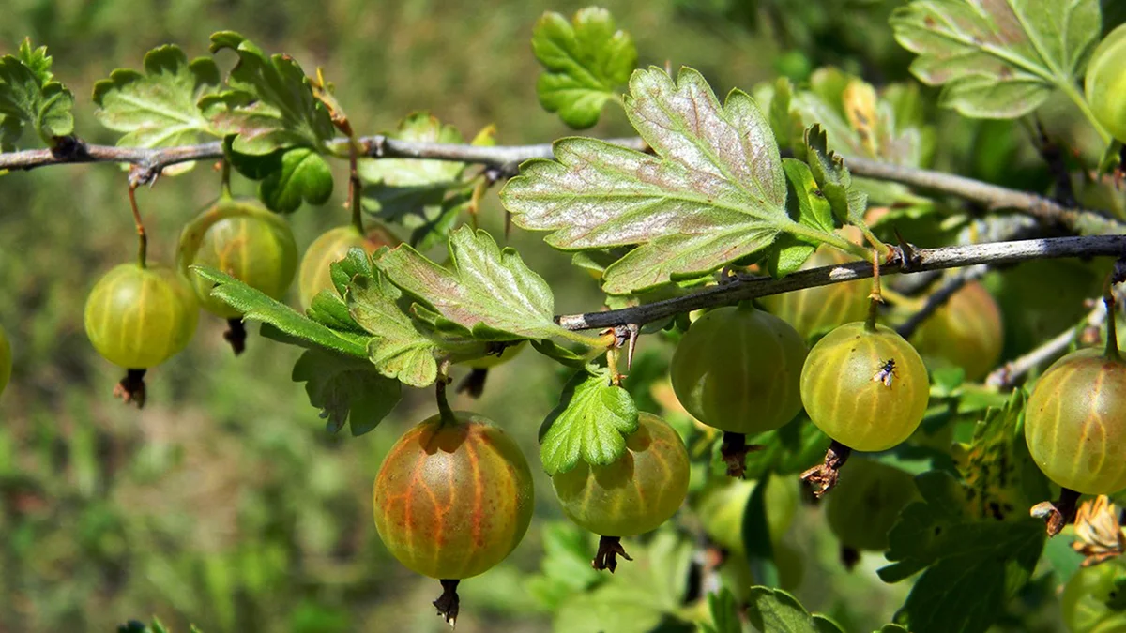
Query: Taking depth into account, what's the distance between the berry stem at pixel (355,187) and the thin twig at pixel (1043,352), in m? Number only.
Result: 0.092
Query: how far is it the red-blushed gooseberry at pixel (452,497) to the berry with stripes at pixel (627,488)
Use m. Number only.
Result: 0.018
Query: Say which is nearer to the lens: pixel (571,200) or the unripe berry at pixel (238,250).
Result: pixel (571,200)
Query: how far away is the thin twig at pixel (1043,352) from the camera in this shot
Use m. Number only.
Result: 0.212
Query: Depth estimate for the berry stem at pixel (355,187), please. Use m. Number only.
Result: 0.198
Query: If I'm looking through this camera, how far away is the berry with stripes at pixel (627,488), in m? Number only.
Result: 0.164
Query: Give me the range from the camera to pixel (488,308). Use m. Number only.
Result: 0.164
